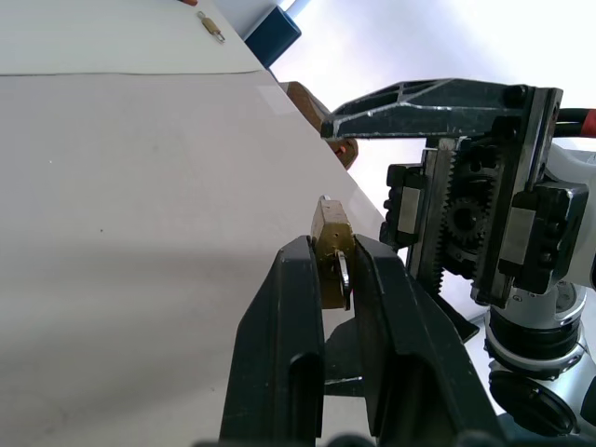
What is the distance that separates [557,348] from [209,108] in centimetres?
39.5

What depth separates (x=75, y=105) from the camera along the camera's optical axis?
0.265m

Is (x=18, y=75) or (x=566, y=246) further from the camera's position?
(x=18, y=75)

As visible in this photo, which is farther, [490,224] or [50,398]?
[50,398]

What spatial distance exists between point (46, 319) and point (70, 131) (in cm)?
13.8

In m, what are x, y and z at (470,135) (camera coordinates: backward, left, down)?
(-0.120, -0.056, -0.030)

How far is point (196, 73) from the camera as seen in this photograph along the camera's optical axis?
1.458 feet

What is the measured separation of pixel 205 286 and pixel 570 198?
0.724 ft

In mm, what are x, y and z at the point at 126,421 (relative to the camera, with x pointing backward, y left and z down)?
(-173, 83, 94)

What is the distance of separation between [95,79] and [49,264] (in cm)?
18.2

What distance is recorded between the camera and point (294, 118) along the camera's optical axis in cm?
62.6

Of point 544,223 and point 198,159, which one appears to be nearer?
point 544,223

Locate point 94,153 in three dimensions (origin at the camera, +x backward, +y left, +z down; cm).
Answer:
(-25.4, 14.3, -5.0)

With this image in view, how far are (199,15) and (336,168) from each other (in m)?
0.326

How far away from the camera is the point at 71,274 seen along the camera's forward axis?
195mm

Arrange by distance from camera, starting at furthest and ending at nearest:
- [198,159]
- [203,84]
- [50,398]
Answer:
[203,84] > [198,159] > [50,398]

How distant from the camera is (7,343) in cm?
15.6

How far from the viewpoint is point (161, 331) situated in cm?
21.6

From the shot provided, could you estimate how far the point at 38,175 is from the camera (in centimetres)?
21.3

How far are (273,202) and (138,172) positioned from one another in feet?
0.529

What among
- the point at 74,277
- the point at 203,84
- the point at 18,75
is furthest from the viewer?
the point at 203,84

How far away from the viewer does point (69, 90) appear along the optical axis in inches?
10.55

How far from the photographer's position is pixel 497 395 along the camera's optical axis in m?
0.295
